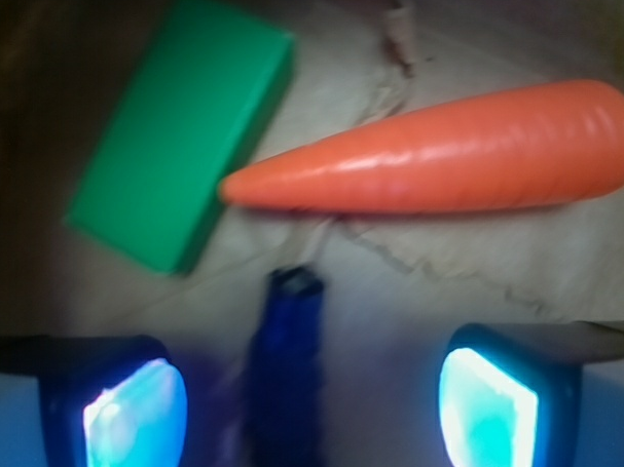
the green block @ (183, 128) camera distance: 3 inches.
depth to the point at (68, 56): 3 inches.
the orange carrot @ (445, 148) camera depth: 3 inches.
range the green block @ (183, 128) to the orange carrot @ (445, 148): 2 inches.
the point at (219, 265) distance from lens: 4 inches.
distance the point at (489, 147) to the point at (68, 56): 4 inches.
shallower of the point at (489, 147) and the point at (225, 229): The point at (489, 147).
